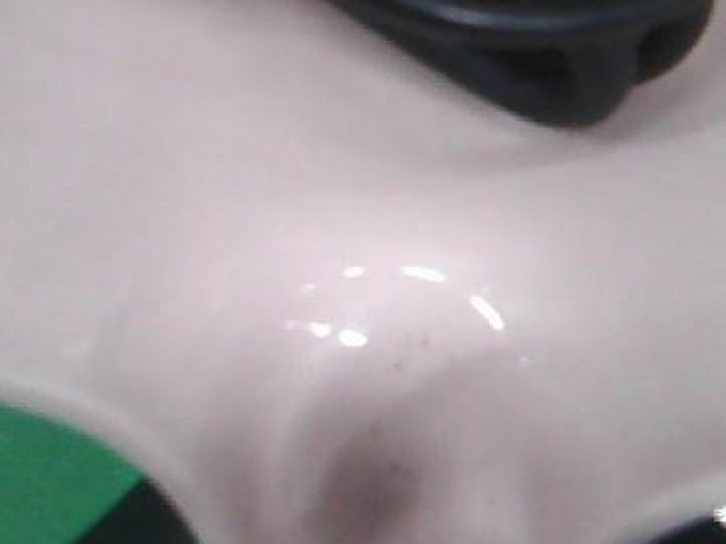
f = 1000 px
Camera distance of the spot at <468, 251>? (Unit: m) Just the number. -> 0.118
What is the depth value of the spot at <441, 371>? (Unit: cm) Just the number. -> 11.2
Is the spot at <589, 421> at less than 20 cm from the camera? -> Yes
